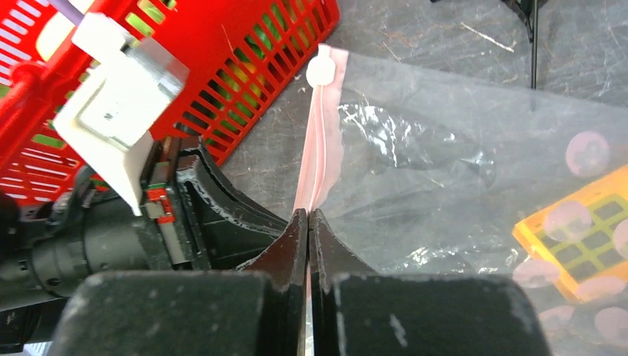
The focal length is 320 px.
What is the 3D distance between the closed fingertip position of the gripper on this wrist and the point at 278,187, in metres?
0.251

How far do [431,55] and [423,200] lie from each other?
170 millimetres

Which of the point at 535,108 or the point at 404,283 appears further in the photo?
the point at 535,108

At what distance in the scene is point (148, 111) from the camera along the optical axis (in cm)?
13.4

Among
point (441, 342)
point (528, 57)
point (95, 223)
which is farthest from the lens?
point (528, 57)

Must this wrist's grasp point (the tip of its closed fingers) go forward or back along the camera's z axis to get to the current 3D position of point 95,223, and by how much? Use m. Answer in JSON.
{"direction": "forward", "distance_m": 0.019}

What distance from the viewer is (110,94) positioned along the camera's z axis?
0.127 metres

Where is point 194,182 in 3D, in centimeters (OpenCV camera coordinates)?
(-6.0, 0.1, 16.2)

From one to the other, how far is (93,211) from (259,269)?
0.140m

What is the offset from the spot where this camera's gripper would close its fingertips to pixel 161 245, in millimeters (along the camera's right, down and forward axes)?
(-75, 17, 12)

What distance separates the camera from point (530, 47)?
1.039 feet

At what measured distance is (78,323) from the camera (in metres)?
0.031

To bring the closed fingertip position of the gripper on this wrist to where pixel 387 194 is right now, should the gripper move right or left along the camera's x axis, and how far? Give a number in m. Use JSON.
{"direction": "right", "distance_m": 0.079}

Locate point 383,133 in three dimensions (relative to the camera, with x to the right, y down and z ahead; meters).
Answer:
(0.080, -0.050, 0.356)

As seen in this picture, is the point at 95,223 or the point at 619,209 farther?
the point at 619,209

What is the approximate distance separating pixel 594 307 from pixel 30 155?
1.546ft

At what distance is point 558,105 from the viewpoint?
288 mm

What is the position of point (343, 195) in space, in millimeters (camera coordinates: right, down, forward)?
(35, 18, 356)

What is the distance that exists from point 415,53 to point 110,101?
337 millimetres

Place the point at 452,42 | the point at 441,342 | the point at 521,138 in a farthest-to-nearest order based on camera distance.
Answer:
the point at 452,42 > the point at 521,138 > the point at 441,342

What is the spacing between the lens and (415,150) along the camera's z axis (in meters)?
0.334

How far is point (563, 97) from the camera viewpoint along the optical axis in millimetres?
289

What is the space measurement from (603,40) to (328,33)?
0.947ft

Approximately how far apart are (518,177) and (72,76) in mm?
382

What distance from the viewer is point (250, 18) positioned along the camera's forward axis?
0.333 meters

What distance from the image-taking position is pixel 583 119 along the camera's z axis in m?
0.277

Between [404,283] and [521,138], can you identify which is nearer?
[404,283]
